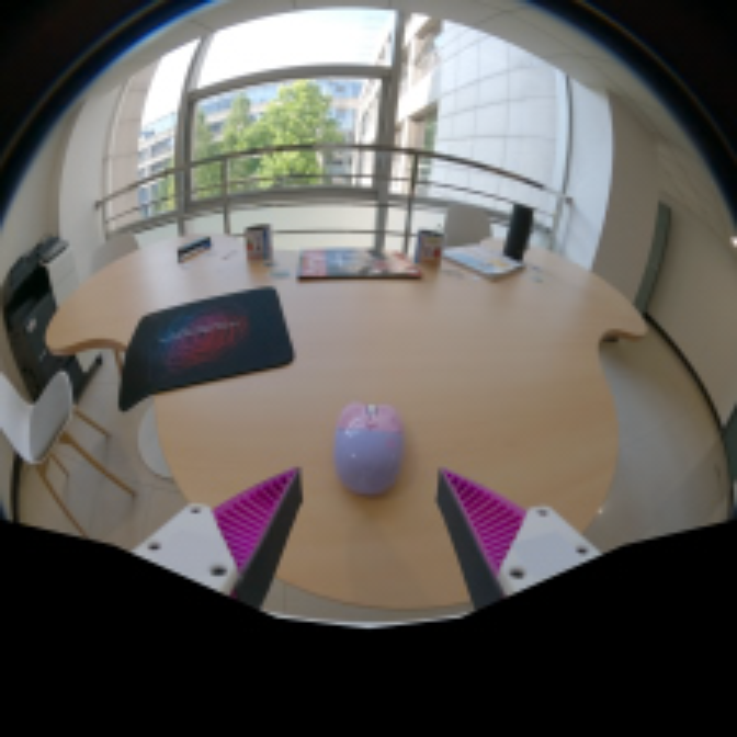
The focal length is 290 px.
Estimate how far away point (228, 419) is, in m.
0.291
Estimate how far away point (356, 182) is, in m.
1.701
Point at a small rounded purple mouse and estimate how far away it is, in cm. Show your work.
Pixel: (370, 439)
Endpoints: (337, 449), (403, 449)
Span in pixels = 403 - 337 = 66 px
True span ~ 6.0 cm
Depth = focal length * true span / span in pixels = 290 * 6.0 / 66 = 26.4 cm
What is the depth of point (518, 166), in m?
1.811
